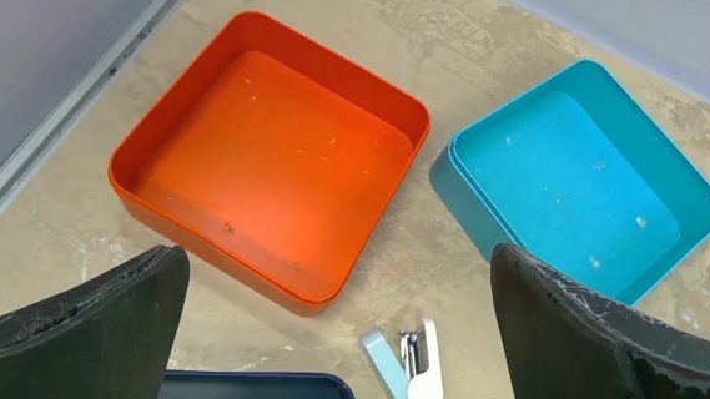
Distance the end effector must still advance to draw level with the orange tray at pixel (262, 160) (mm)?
224
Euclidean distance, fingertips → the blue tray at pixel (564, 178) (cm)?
39.6
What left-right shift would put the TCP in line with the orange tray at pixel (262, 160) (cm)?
left by 7.7
